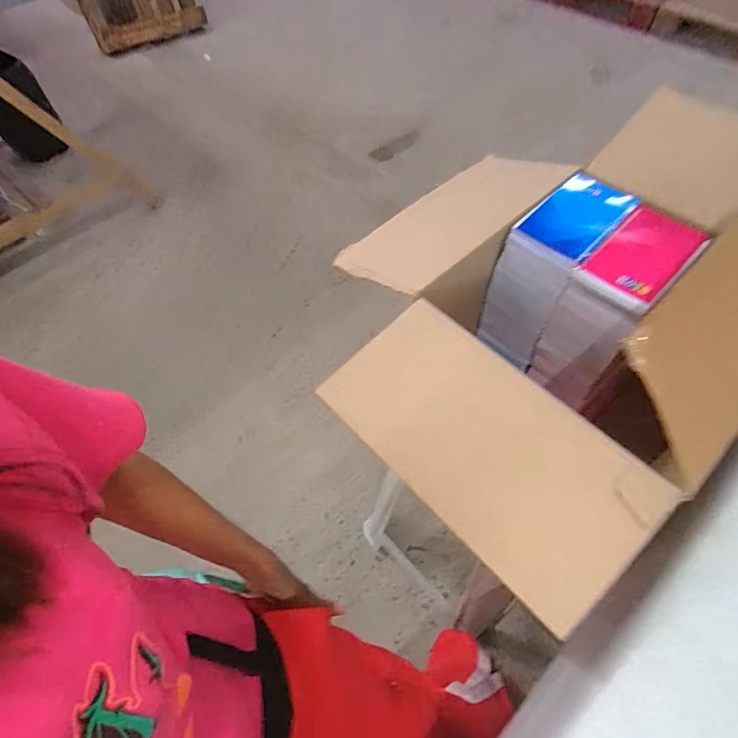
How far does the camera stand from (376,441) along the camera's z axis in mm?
398

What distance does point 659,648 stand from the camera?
0.325 metres

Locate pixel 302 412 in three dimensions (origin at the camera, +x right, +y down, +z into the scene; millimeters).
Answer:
(-193, 126, 1350)

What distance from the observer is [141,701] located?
0.773ft

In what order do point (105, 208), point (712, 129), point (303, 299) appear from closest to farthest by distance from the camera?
point (712, 129) < point (303, 299) < point (105, 208)

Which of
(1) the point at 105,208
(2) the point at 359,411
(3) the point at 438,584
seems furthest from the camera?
(1) the point at 105,208

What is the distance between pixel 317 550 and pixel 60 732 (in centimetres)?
100.6

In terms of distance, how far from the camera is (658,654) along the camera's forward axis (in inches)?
12.72

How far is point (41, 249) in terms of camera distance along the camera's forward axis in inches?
66.06

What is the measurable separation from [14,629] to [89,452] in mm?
129

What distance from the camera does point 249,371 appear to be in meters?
1.466

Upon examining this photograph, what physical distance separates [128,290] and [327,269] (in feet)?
2.365

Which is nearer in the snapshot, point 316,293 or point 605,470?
point 605,470

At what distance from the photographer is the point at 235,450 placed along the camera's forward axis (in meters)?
1.313

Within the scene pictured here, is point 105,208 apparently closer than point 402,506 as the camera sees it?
No

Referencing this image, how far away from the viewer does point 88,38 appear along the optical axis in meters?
2.177

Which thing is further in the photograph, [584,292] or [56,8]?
[56,8]

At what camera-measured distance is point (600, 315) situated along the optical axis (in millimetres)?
498

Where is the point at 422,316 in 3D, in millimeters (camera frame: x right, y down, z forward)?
(51, -51, 449)

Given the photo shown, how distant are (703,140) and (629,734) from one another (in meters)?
0.532

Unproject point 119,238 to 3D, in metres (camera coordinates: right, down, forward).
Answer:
(-0.927, -0.486, 1.740)

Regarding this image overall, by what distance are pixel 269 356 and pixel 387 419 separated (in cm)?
112.6

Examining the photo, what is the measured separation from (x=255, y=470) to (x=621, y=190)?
1.070 m
